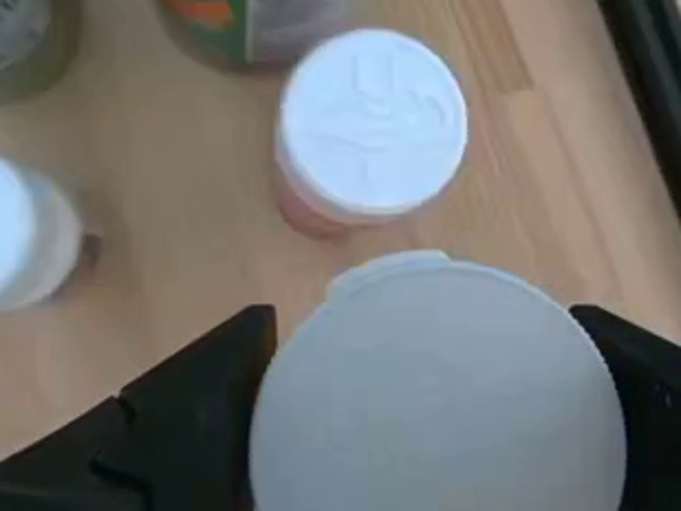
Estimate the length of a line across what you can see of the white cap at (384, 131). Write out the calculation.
Physical span ≈ 3.9 cm
Endpoints: (274, 131), (468, 131)
Apparent span = 468 - 274 = 194 px
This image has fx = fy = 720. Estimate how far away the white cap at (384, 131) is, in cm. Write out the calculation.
Distance = focal length · physical span / apparent span = 720 · 3.9 / 194 = 14.5 cm
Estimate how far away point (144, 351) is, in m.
0.21
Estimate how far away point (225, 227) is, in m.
0.22
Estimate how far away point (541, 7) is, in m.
0.28
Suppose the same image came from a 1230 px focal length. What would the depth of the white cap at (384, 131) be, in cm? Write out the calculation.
Distance = focal length · physical span / apparent span = 1230 · 3.9 / 194 = 24.7 cm
